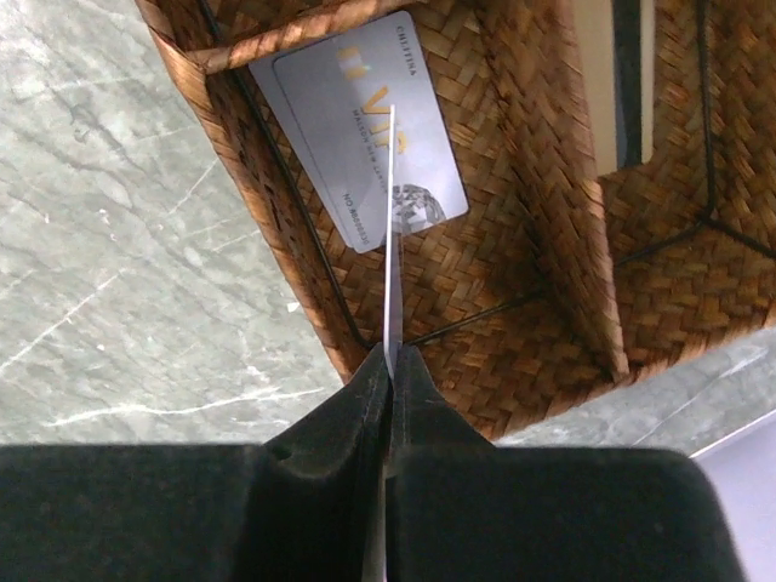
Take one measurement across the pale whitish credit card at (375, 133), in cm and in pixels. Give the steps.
Physical span ≈ 5.9 cm
Endpoints: (299, 160), (439, 112)
Span in the image = √((439 - 299)² + (160 - 112)²) = 148 px
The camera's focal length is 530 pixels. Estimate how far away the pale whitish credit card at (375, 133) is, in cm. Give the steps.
Depth = focal length · physical span / span in the image = 530 · 5.9 / 148 = 21.1 cm
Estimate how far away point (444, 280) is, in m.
0.252
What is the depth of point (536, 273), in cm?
26.0
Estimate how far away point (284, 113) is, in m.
0.202
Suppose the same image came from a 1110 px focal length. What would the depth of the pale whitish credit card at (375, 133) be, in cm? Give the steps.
Depth = focal length · physical span / span in the image = 1110 · 5.9 / 148 = 44.2 cm
